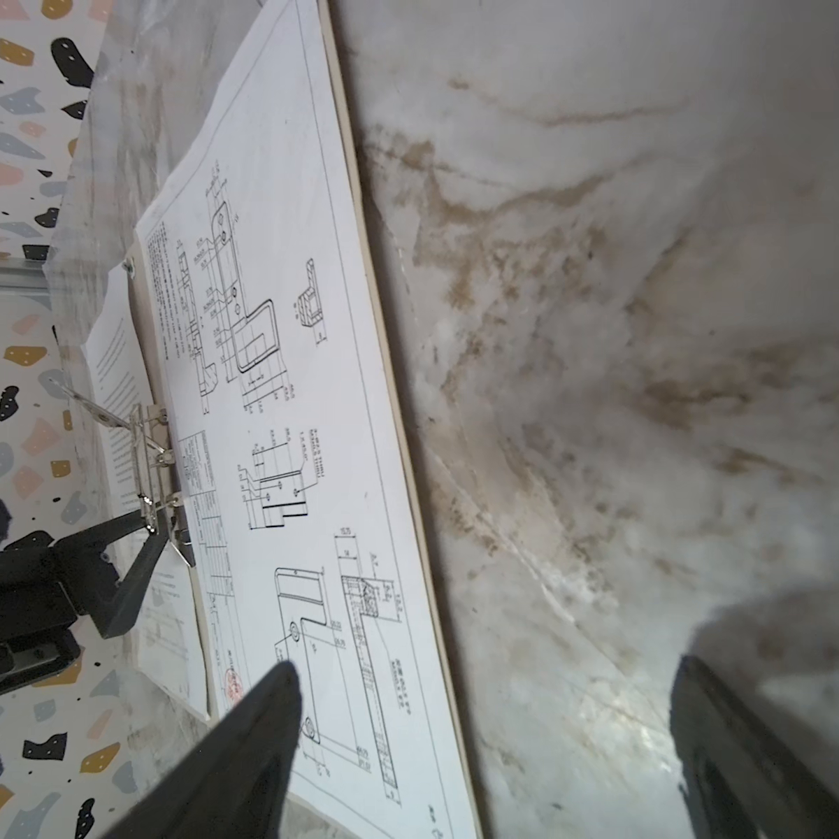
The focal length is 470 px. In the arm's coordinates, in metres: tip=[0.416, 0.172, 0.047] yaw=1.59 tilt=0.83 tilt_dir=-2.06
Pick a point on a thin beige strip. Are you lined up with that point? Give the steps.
Thin beige strip: pixel (396, 409)
Where the gripper would land if lowered straight down: (560, 628)
Error right in the image ≈ -0.056 m
Error up in the image ≈ 0.047 m
Image right, in the arm's axes = (cos(yaw), sin(yaw)) = (cos(1.59), sin(1.59)) = (-0.019, 1.000)
Image up, in the arm's axes = (-sin(yaw), cos(yaw)) = (-1.000, -0.019)
Move = error right * image right + error up * image up = -0.056 * (-0.019, 1.000) + 0.047 * (-1.000, -0.019) = (-0.046, -0.057) m
Goal = tip + move = (0.416, 0.172) + (-0.046, -0.057) = (0.370, 0.115) m
Distance to move = sqrt((-0.046)^2 + (-0.057)^2) = 0.073 m
Lined up (within 0.02 m)? 0.073 >= 0.02, so no
